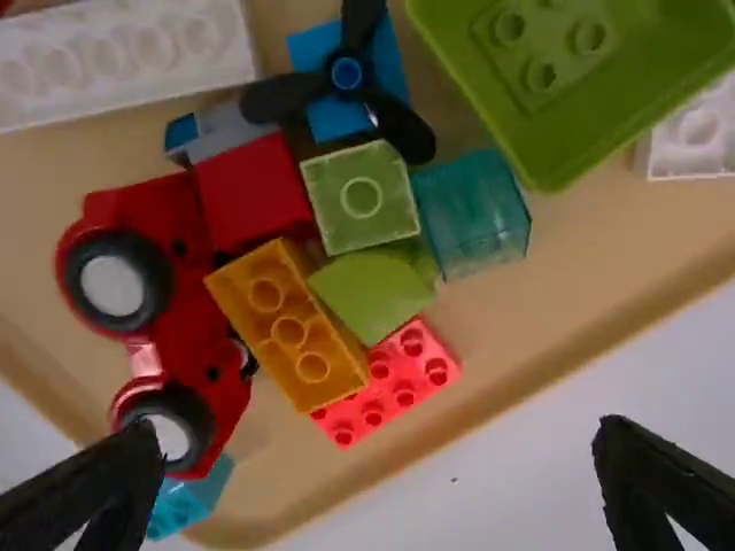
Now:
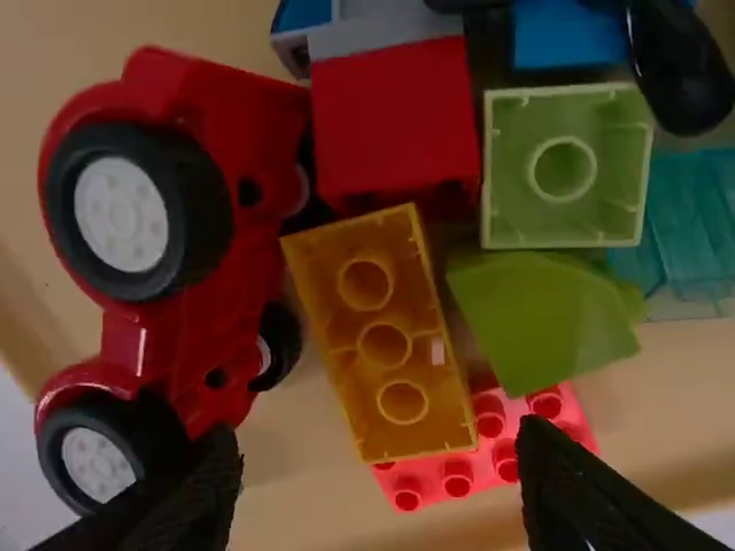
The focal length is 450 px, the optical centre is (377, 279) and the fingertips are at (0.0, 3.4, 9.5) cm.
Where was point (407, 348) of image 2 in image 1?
[304, 330]
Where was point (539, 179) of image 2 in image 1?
[352, 205]
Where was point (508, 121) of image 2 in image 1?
[322, 175]
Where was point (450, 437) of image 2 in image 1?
[351, 384]
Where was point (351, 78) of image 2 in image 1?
[218, 171]
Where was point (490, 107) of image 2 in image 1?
[305, 171]
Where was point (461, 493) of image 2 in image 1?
[376, 422]
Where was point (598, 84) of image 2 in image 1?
[365, 142]
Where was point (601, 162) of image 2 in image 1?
[382, 188]
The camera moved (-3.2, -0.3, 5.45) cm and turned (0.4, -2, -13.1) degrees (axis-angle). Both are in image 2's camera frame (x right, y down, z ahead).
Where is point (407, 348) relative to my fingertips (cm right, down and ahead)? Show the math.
In image 1: (304, 330)
Lens distortion: small
Without the rotation = (304, 330) rotated by (-0.4, 2, 13.1) degrees = (310, 317)
Shift in x = 310 - 407 = -97 px
Pixels from centre = 310 - 377 = -67 px
Depth = (focal length · move right - pixels from centre · move ahead) / shift = (450 · (-3.2) - (-67) · 5.45) / (-97) = (-1440 - (-365.15)) / (-97) = -1074.85 / (-97) = 11.1 cm
Right of the camera = (x - centre x) · depth / focal length = (407 - 377) · 11.1 / 450 = 0.7 cm
Down from the camera = (y - centre y) · depth / focal length = (348 - 279) · 11.1 / 450 = 1.7 cm
Offset = (right, down, depth) - fingertips = (0.7, 1.7, 11.1) - (0.0, 3.4, 9.5) = (0.7, -1.7, 1.6) cm
Would closing now pinch that exact spot? no
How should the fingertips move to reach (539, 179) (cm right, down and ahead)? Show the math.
In image 1: (352, 205)
Lens distortion: small
Without the rotation = (352, 205) rotated by (-0.4, 2, 13.1) degrees = (385, 206)
Shift in x = 385 - 539 = -154 px
Pixels from centre = 385 - 377 = 8 px
Depth = (focal length · move right - pixels from centre · move ahead) / shift = (450 · (-3.2) - 8 · 5.45) / (-154) = (-1440 - 43.6) / (-154) = -1483.6 / (-154) = 9.6 cm
Right of the camera = (x - centre x) · depth / focal length = (539 - 377) · 9.6 / 450 = 3.5 cm
Down from the camera = (y - centre y) · depth / focal length = (179 - 279) · 9.6 / 450 = -2.1 cm
Offset = (right, down, depth) - fingertips = (3.5, -2.1, 9.6) - (0.0, 3.4, 9.5) = (3.5, -5.5, 0.1) cm
Would closing now pinch that exact spot? no
